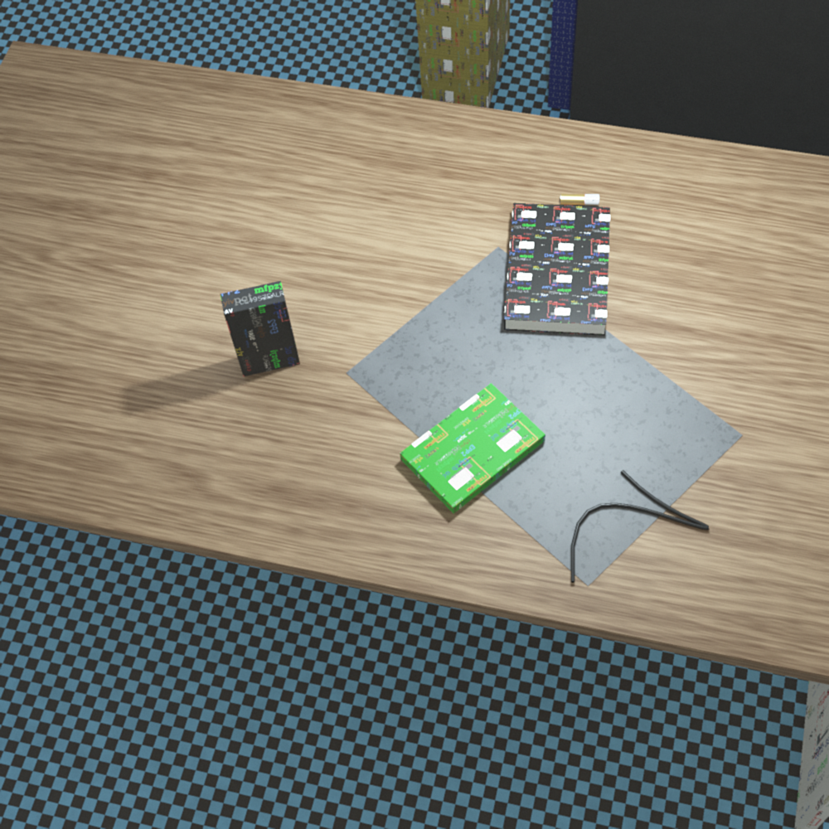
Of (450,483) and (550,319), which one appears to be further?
(550,319)

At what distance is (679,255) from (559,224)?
0.670ft

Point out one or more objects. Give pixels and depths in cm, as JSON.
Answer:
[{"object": "book", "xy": [558, 269], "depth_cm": 214.1}, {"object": "box", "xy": [472, 448], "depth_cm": 199.4}]

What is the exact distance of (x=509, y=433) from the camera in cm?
200.3

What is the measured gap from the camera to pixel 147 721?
8.867 feet

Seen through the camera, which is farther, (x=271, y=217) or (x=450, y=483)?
(x=271, y=217)

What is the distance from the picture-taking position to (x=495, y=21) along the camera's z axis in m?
3.33

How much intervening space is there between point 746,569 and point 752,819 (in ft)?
2.86

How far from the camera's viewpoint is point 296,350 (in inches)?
81.74

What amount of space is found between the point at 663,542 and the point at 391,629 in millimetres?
982

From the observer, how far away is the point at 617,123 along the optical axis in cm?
333.8

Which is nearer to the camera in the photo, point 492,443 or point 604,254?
point 492,443

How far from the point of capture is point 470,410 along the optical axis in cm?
202.7

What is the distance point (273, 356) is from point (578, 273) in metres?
0.51

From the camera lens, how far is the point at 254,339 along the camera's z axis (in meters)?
2.03

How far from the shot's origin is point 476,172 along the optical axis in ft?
7.52

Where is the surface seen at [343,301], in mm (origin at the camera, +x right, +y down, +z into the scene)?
(-117, -187, 2170)

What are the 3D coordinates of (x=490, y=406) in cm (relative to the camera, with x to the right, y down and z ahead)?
(11.7, -1.2, 202.9)
